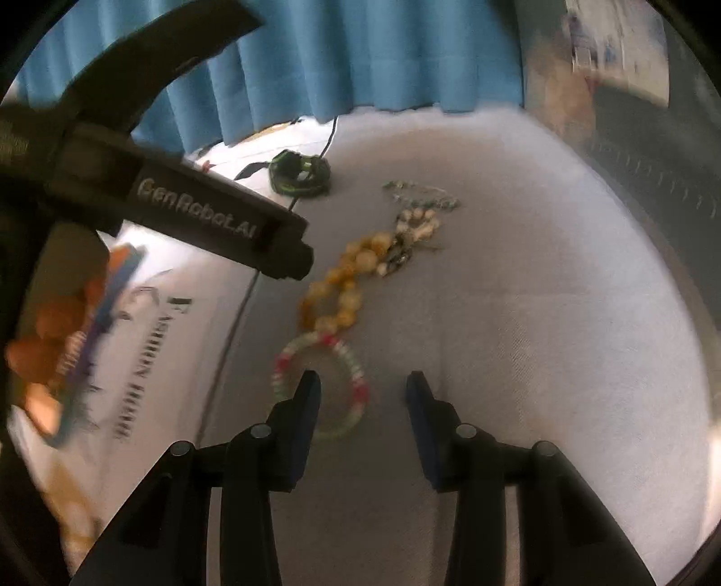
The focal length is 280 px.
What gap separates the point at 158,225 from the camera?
0.206 ft

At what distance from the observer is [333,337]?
0.156 meters

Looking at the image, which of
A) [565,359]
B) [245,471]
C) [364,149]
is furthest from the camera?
[364,149]

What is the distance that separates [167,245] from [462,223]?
30.0cm

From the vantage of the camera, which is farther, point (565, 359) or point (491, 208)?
point (491, 208)

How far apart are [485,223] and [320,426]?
18.9 cm

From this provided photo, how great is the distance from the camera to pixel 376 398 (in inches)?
5.19

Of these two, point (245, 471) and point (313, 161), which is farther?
point (313, 161)

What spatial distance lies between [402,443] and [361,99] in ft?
1.751

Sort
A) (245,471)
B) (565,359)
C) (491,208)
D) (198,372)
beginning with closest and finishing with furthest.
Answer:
(245,471), (565,359), (198,372), (491,208)

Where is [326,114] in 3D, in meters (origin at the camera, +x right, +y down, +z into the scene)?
(-0.057, -0.311, 0.375)

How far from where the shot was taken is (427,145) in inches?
11.83

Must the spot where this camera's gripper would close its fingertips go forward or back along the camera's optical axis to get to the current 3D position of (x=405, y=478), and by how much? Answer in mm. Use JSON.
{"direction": "back", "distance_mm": 24}

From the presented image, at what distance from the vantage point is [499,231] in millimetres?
193

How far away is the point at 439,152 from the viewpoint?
0.286 m

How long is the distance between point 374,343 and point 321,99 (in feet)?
1.344

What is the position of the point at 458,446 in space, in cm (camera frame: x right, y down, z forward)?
(2.9, 4.2, 7.2)

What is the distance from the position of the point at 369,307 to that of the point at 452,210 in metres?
0.119

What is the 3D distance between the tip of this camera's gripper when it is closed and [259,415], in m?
0.059

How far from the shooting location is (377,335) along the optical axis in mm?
154

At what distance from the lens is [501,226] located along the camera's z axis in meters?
0.196

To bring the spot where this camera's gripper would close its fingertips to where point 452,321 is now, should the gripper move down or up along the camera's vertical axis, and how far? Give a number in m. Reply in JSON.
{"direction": "up", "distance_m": 0.027}

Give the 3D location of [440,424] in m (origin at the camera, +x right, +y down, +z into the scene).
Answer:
(0.026, 0.039, 0.082)

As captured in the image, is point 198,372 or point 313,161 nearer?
point 198,372

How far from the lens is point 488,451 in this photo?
66 millimetres

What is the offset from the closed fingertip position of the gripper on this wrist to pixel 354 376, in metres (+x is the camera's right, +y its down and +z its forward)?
(-0.004, 0.001, 0.011)

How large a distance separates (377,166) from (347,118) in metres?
0.196
